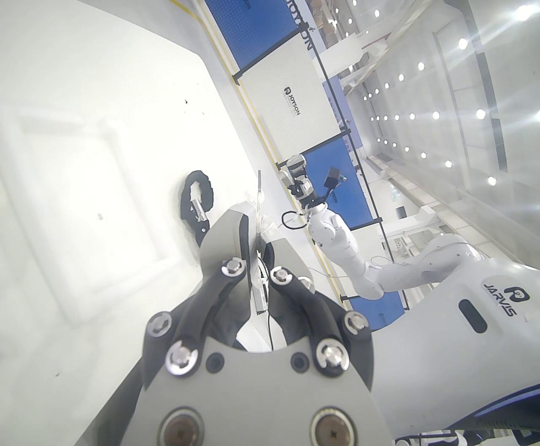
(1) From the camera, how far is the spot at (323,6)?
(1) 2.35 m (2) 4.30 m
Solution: 2
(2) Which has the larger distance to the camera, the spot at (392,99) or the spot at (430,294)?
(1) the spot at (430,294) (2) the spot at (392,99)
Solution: 2
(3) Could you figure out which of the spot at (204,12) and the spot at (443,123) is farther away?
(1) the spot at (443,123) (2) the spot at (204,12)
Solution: 1
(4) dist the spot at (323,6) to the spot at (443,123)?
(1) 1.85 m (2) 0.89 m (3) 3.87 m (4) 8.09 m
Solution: 3
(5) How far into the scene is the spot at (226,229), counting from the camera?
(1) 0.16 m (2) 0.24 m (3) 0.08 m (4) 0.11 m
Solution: 4
